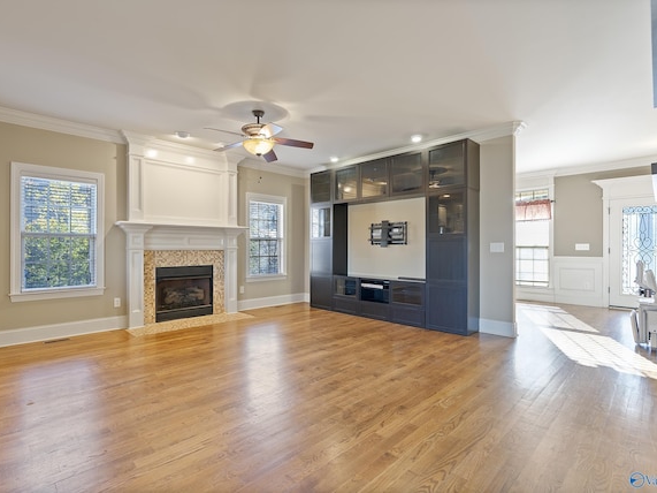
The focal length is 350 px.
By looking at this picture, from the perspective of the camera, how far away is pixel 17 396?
9.43 feet

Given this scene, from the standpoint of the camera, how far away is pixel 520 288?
8481 millimetres

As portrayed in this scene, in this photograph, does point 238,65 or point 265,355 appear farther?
point 265,355

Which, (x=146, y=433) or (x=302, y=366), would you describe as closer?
(x=146, y=433)

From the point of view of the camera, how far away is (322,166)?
7492 millimetres

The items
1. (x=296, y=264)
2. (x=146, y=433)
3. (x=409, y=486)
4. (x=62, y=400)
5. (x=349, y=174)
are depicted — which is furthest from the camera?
(x=296, y=264)

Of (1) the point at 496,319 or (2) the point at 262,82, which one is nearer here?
(2) the point at 262,82

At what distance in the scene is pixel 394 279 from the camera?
5.98 meters

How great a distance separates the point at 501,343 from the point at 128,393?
14.1 ft

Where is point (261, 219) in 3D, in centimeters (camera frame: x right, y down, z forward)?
(-141, -57, 733)

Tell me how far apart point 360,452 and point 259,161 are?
19.6 feet

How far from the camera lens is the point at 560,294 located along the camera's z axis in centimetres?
787

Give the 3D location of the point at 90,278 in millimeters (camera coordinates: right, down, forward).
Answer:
(-3523, 468, 5082)

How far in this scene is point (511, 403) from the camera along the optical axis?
286cm

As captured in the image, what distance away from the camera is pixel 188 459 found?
2.06m

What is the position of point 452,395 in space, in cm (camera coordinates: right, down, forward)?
(104, 126, 299)

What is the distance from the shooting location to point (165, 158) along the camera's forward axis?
5.75 m

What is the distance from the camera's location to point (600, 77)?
3.60 metres

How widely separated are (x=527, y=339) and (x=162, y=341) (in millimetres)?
4938

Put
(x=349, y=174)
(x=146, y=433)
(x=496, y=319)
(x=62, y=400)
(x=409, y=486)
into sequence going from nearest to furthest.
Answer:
(x=409, y=486), (x=146, y=433), (x=62, y=400), (x=496, y=319), (x=349, y=174)

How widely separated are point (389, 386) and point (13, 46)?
439 centimetres

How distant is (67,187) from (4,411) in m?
3.32

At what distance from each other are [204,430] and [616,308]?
8198mm
